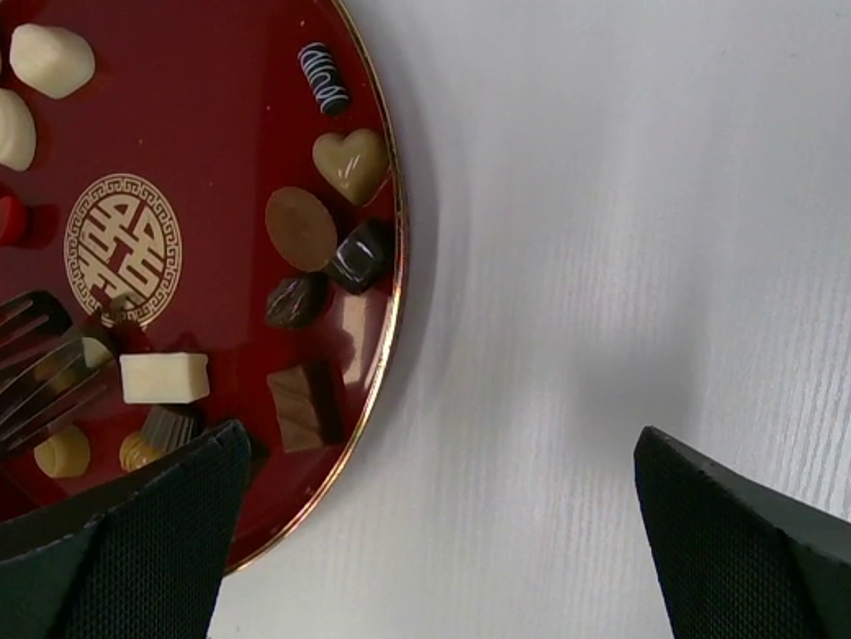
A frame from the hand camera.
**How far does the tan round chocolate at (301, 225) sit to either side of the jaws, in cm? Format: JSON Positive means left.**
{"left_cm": 5.3}

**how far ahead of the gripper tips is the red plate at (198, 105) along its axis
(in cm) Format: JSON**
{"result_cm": 17.4}

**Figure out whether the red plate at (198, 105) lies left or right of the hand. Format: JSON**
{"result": "left"}

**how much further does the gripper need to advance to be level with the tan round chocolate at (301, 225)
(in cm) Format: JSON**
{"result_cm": 11.1}

